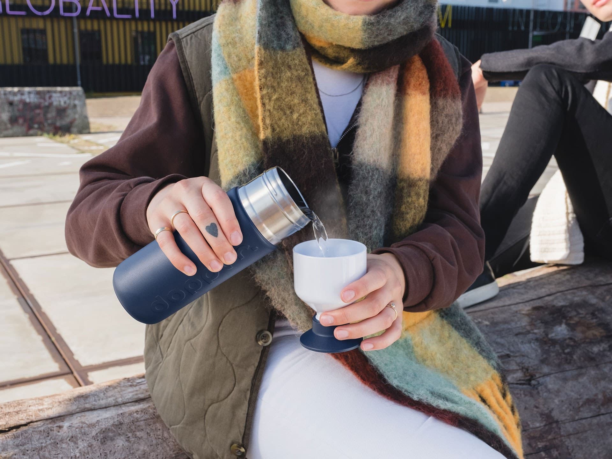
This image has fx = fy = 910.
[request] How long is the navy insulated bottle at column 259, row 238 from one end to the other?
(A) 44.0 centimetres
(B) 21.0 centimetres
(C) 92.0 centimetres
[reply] B
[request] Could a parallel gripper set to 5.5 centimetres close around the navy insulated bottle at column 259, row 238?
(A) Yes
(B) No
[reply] B
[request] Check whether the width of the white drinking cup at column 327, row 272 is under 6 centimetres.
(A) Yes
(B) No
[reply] B
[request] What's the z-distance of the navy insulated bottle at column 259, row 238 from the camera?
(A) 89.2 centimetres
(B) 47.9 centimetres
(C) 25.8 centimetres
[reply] A
